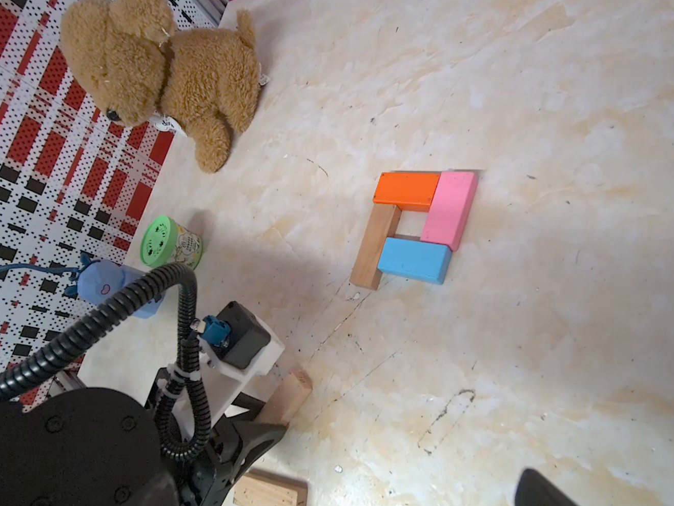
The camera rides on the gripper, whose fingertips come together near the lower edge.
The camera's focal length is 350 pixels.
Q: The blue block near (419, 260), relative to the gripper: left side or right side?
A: right
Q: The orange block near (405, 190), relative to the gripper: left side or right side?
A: right
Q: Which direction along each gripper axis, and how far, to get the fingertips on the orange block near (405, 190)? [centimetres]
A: 5.8 centimetres right / 3.2 centimetres up / 26.1 centimetres forward
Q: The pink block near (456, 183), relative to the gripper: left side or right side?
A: right
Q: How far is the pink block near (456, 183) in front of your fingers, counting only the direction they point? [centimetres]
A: 23.6 centimetres
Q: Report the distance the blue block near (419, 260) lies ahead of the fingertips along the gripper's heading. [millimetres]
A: 210 millimetres
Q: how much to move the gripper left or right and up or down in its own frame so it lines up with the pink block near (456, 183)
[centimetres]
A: 9.6 centimetres right / 4.1 centimetres up
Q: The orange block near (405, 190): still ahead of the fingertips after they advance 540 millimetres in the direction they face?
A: no
